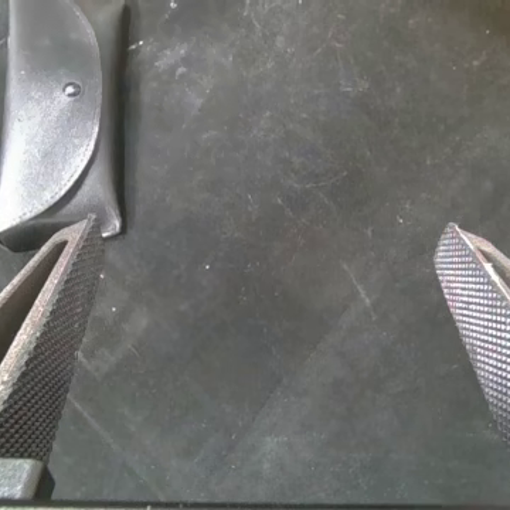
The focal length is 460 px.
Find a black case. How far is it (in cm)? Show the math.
Pixel: (54, 121)
Edge pixels: (3, 125), (115, 126)
Span in the image = sqrt((115 - 3)^2 + (126 - 125)^2) = 112 px
Physical span ≈ 6.5 cm
Depth = focal length * physical span / span in the image = 460 * 6.5 / 112 = 26.7 cm
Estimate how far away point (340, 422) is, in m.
0.231
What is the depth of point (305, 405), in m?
0.236
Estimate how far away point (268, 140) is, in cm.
26.6
